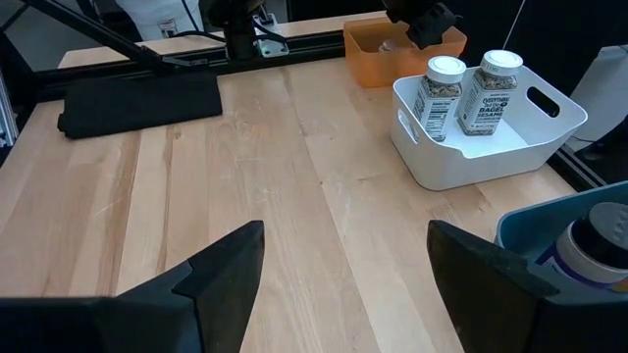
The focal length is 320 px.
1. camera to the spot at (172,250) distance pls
34.5 cm
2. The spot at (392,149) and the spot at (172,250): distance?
30.4 cm
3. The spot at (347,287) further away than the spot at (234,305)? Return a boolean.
true
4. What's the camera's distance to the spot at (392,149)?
44.3 cm
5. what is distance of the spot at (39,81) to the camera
54.2 cm
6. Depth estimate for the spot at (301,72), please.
58.3 cm
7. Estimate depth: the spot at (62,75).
55.8 cm
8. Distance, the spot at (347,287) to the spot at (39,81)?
62.0 cm
